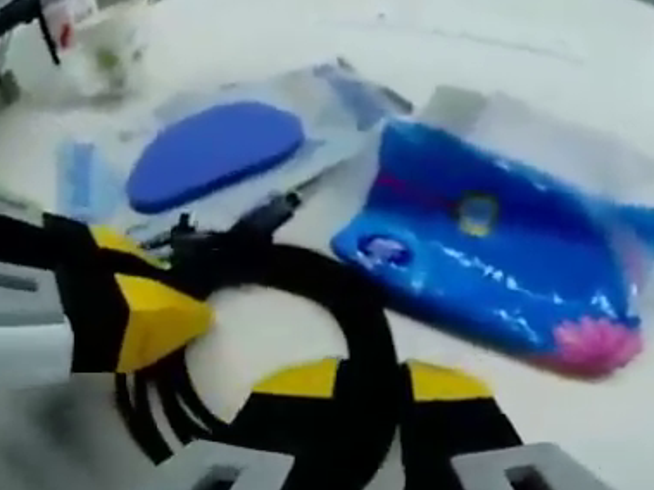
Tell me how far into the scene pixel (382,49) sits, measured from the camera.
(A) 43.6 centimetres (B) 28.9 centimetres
(B) 28.9 centimetres
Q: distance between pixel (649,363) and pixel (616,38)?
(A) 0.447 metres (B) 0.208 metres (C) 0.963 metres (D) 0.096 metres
(A) 0.447 metres
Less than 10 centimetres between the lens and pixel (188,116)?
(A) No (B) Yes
(A) No
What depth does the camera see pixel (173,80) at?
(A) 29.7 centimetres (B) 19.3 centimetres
(A) 29.7 centimetres
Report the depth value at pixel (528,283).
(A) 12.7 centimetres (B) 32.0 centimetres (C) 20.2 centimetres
(A) 12.7 centimetres
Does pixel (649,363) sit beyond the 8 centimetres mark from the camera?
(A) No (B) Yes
(B) Yes
